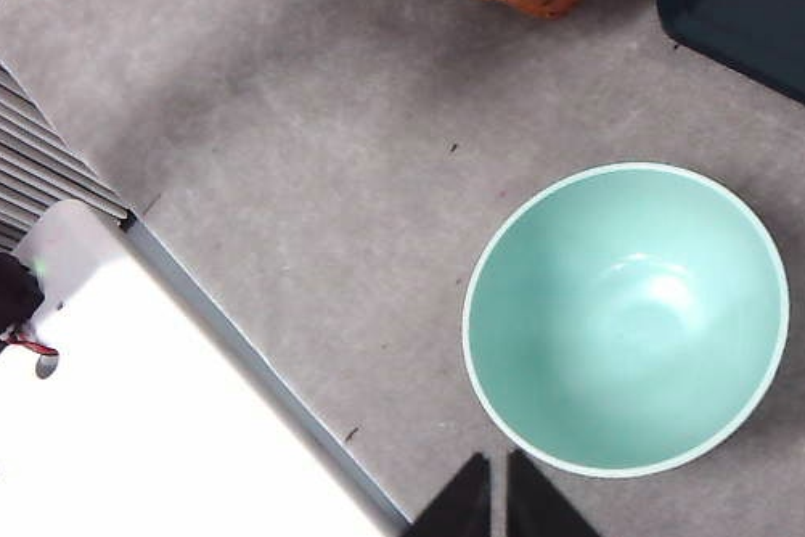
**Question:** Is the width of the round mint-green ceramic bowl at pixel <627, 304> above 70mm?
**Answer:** yes

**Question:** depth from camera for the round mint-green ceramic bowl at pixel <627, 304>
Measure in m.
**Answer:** 0.321

